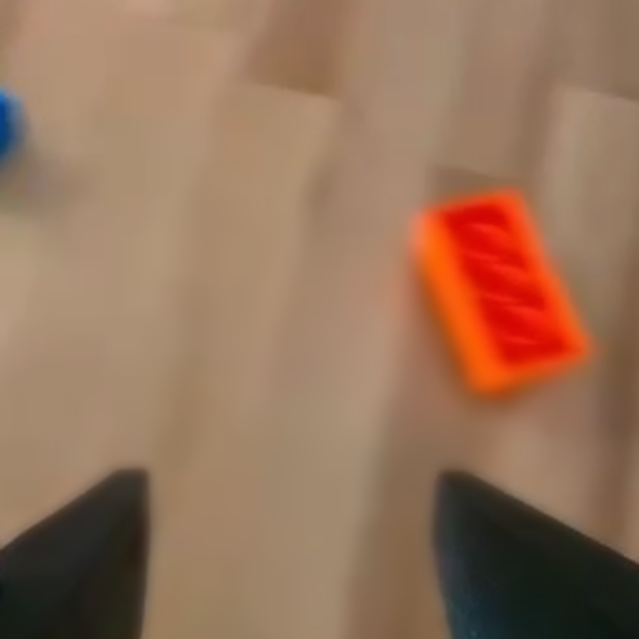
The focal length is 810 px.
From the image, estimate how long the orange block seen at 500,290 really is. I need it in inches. 2.6
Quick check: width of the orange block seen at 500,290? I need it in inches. 1.6
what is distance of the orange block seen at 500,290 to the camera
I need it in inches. 10.7
